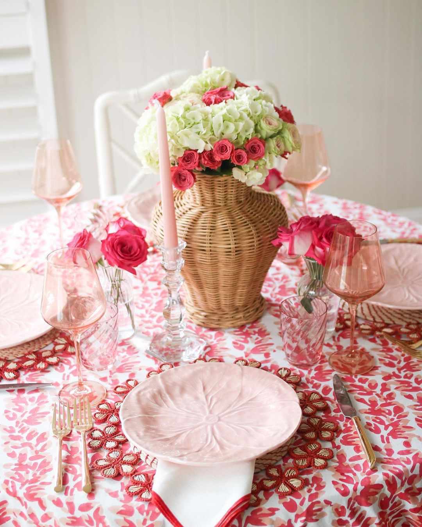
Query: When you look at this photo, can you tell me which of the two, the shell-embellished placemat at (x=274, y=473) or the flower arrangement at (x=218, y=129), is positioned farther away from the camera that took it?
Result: flower arrangement
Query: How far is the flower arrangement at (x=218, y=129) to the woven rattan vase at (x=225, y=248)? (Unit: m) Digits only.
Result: 0.22
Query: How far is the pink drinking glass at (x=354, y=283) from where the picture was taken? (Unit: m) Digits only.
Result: 1.53
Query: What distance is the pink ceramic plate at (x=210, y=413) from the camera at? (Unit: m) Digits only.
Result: 1.45
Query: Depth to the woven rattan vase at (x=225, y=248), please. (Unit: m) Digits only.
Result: 1.65
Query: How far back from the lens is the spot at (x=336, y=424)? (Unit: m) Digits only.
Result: 1.44
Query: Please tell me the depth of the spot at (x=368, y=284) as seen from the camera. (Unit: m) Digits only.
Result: 1.53
